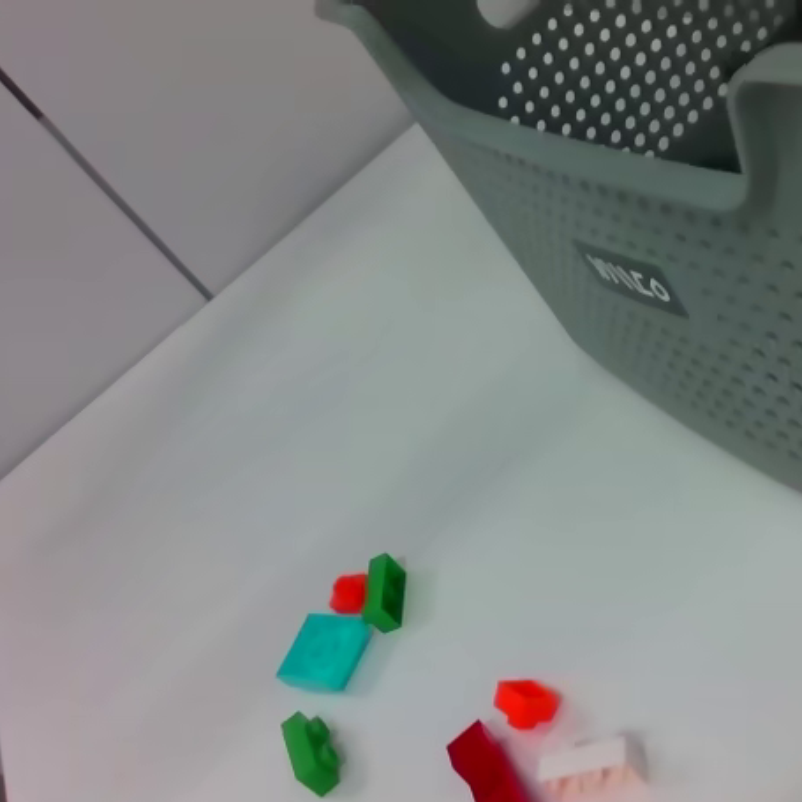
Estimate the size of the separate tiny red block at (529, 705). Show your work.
Physical span ≈ 2.1 cm
Edge pixels: (496, 705), (557, 705)
Apparent span = 557 - 496 = 61 px
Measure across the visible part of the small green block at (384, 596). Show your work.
Physical span ≈ 3.2 cm
Edge pixels: (380, 629), (390, 556)
Apparent span = √((390 - 380)² + (629 - 556)²) = 74 px
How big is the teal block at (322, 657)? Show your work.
Physical span ≈ 3.2 cm
Edge pixels: (306, 688), (344, 618)
Apparent span = √((344 - 306)² + (688 - 618)²) = 80 px
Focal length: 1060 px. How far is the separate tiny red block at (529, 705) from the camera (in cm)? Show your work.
Depth = focal length × physical span / apparent span = 1060 × 2.1 / 61 = 36.5 cm
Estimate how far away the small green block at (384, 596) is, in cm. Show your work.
Depth = focal length × physical span / apparent span = 1060 × 3.2 / 74 = 45.8 cm
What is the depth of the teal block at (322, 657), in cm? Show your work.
Depth = focal length × physical span / apparent span = 1060 × 3.2 / 80 = 42.4 cm
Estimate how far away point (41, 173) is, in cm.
72.6
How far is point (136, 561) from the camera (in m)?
0.601
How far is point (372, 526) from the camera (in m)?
0.503
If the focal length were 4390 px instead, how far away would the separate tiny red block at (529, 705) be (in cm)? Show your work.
Depth = focal length × physical span / apparent span = 4390 × 2.1 / 61 = 151.1 cm
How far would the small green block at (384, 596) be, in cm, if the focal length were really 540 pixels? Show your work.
Depth = focal length × physical span / apparent span = 540 × 3.2 / 74 = 23.4 cm
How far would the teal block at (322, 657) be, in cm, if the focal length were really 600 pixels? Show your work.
Depth = focal length × physical span / apparent span = 600 × 3.2 / 80 = 24.0 cm
